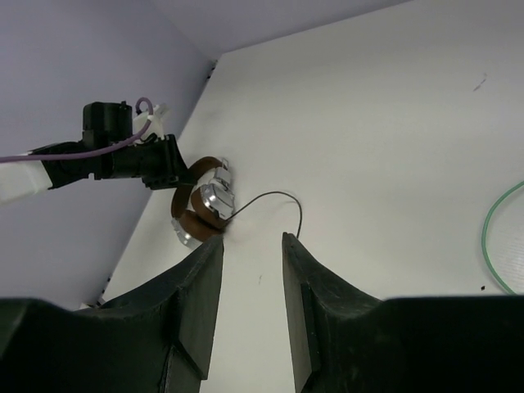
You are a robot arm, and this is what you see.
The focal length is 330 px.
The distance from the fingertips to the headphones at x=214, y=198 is 39.1 cm.
